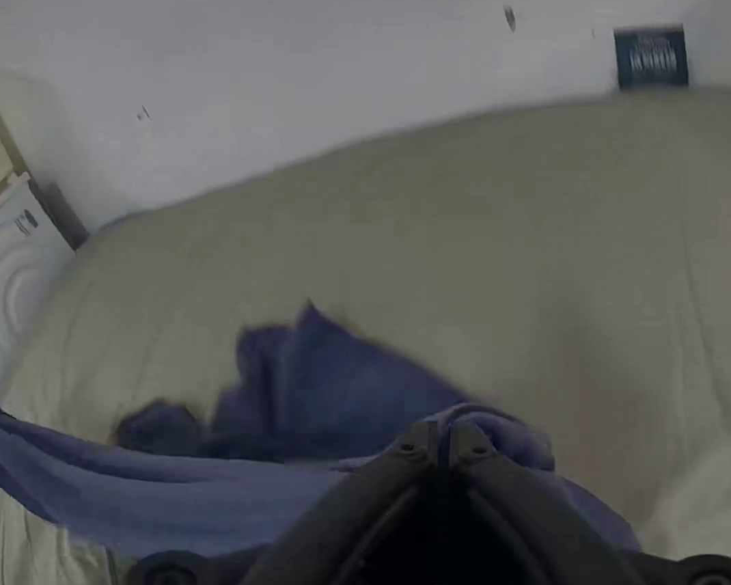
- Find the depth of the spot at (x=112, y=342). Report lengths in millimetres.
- Roughly 594 millimetres.
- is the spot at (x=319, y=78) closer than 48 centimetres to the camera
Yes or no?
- No.
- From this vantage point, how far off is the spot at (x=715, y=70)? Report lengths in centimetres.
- Roughly 53.1 centimetres.
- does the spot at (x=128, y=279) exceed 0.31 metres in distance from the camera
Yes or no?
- Yes.
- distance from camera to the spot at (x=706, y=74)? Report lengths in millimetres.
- Roughly 546 millimetres.
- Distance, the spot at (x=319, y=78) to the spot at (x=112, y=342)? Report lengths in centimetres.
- Roughly 67.9 centimetres.
